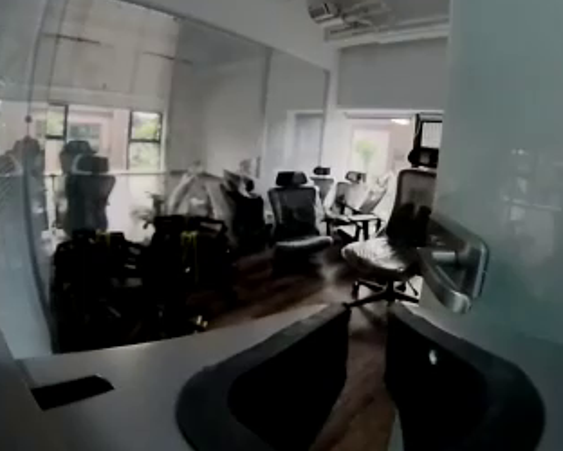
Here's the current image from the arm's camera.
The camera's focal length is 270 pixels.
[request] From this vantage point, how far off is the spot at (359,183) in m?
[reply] about 3.41 m
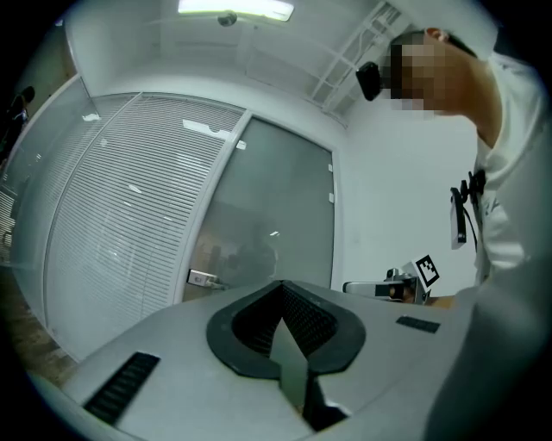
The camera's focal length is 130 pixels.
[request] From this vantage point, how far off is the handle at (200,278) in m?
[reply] about 0.55 m
